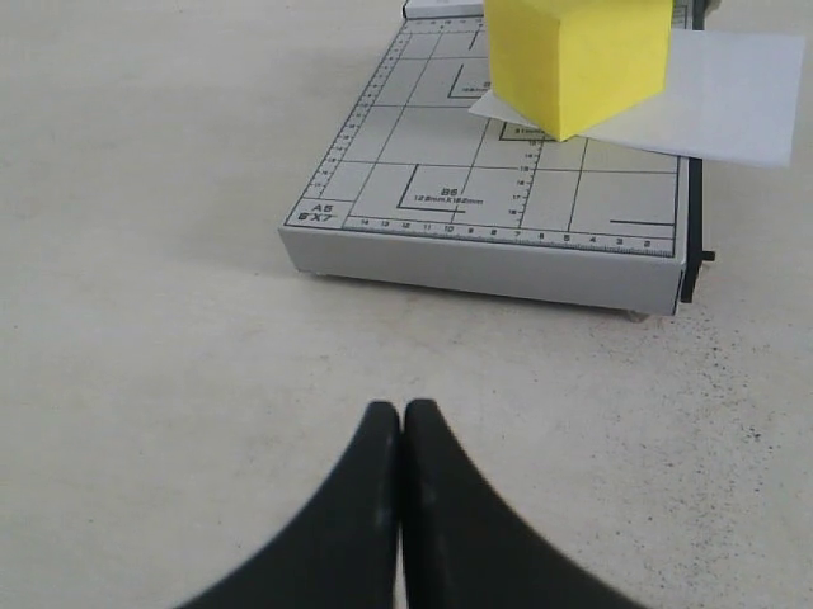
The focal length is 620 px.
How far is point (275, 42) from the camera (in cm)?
53.2
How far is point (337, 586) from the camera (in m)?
0.062
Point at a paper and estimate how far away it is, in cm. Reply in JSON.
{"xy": [727, 104], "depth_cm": 29.4}
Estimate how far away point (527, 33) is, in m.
0.279
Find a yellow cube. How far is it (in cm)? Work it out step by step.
Pixel: (572, 62)
Edges: (490, 70), (666, 70)
Size in the image = 666 - 490 = 176 px
Real size ≈ 8.3 cm
Depth = focal length · real size / size in the image = 620 · 8.3 / 176 = 29.2 cm
